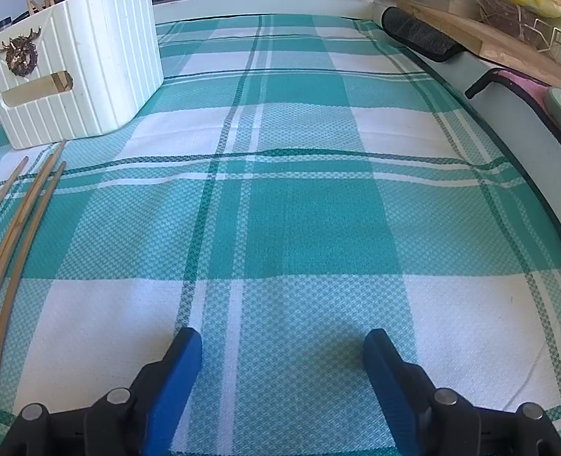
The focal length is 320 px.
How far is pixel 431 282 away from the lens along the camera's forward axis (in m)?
0.133

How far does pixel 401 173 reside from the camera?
7.36 inches

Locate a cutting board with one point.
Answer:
[509,42]

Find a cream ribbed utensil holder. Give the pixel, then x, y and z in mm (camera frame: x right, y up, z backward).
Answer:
(80,68), at (-148, 122, -181)

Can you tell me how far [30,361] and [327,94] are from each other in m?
0.289

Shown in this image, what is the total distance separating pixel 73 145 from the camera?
8.72 inches

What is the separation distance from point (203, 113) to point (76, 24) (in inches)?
5.14

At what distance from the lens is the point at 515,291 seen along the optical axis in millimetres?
127

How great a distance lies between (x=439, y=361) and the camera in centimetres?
10.8

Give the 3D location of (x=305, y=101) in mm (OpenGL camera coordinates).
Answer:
(21, 107, -253)

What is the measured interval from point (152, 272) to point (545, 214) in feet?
0.779

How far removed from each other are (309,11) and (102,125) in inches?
19.82

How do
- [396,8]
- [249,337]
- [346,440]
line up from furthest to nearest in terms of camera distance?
[396,8], [249,337], [346,440]

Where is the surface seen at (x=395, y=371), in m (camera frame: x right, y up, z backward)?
(0.034, -0.042, -0.083)

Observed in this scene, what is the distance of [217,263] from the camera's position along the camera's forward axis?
0.467 ft

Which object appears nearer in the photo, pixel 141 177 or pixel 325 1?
pixel 141 177

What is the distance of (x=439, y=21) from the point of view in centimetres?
28.1

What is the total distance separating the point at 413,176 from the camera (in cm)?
18.5

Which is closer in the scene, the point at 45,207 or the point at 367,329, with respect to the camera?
the point at 367,329
